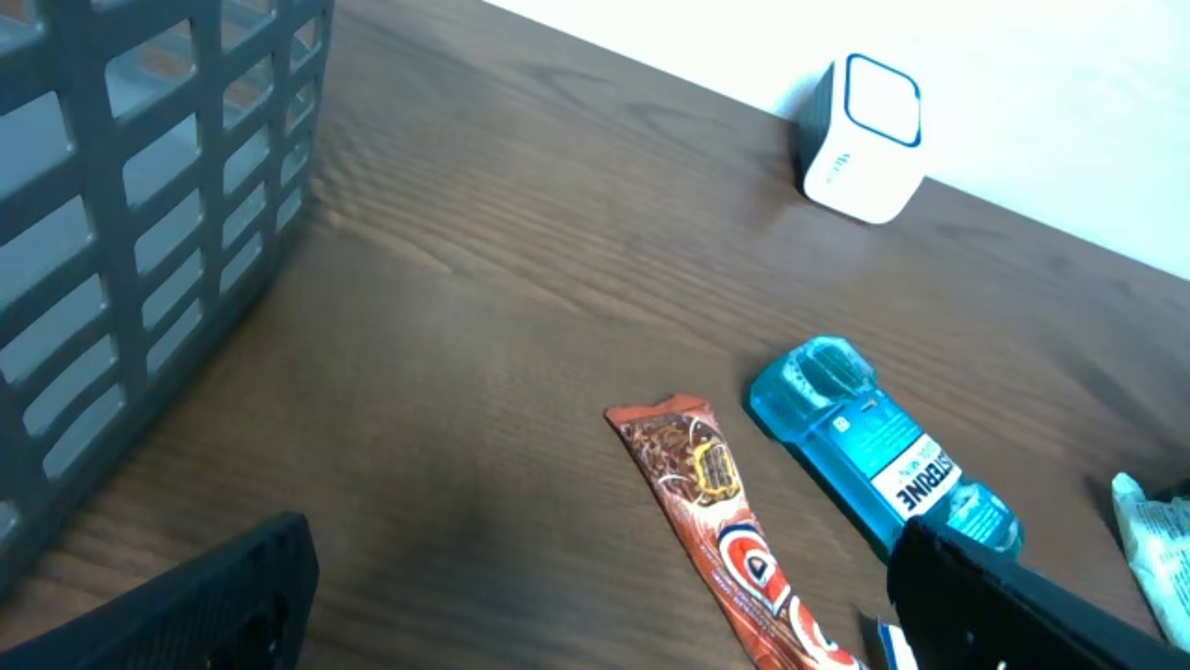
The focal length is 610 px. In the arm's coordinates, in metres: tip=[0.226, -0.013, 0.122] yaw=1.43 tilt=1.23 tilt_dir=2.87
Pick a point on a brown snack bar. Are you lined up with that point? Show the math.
Brown snack bar: at (672, 436)
Going straight down, the gripper lands: below the picture
Gap right in the picture ~ 0.075 m
Gap up in the picture ~ 0.110 m
Picture right, in the arm's axes = (cos(yaw), sin(yaw)) = (cos(1.43), sin(1.43)) = (0.140, 0.990)
Picture up, in the arm's axes = (-sin(yaw), cos(yaw)) = (-0.990, 0.140)
Move = gap right * picture right + gap up * picture up = 0.075 * (0.140, 0.990) + 0.110 * (-0.990, 0.140) = (-0.098, 0.090) m
Target = tip + move = (0.226, -0.013) + (-0.098, 0.090) = (0.128, 0.077) m
Distance to move = sqrt((-0.098)**2 + 0.090**2) = 0.133 m
Lined up (within 0.02 m)? 0.133 >= 0.02, so no
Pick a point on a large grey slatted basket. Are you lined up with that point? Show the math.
Large grey slatted basket: at (162, 90)
Going straight down, the gripper lands: below the picture
Gap right in the picture ~ -0.100 m
Gap up in the picture ~ 0.084 m
Picture right, in the arm's axes = (cos(yaw), sin(yaw)) = (cos(1.43), sin(1.43)) = (0.140, 0.990)
Picture up, in the arm's axes = (-sin(yaw), cos(yaw)) = (-0.990, 0.140)
Move = gap right * picture right + gap up * picture up = -0.100 * (0.140, 0.990) + 0.084 * (-0.990, 0.140) = (-0.097, -0.087) m
Target = tip + move = (0.226, -0.013) + (-0.097, -0.087) = (0.129, -0.100) m
Distance to move = sqrt((-0.097)**2 + (-0.087)**2) = 0.130 m
Lined up (within 0.02 m)? 0.130 >= 0.02, so no
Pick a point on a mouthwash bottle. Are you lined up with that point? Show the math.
Mouthwash bottle: at (861, 445)
Going straight down, the gripper lands: below the picture
Gap right in the picture ~ 0.168 m
Gap up in the picture ~ 0.117 m
Picture right, in the arm's axes = (cos(yaw), sin(yaw)) = (cos(1.43), sin(1.43)) = (0.140, 0.990)
Picture up, in the arm's axes = (-sin(yaw), cos(yaw)) = (-0.990, 0.140)
Move = gap right * picture right + gap up * picture up = 0.168 * (0.140, 0.990) + 0.117 * (-0.990, 0.140) = (-0.092, 0.183) m
Target = tip + move = (0.226, -0.013) + (-0.092, 0.183) = (0.134, 0.170) m
Distance to move = sqrt((-0.092)**2 + 0.183**2) = 0.205 m
Lined up (within 0.02 m)? 0.205 >= 0.02, so no
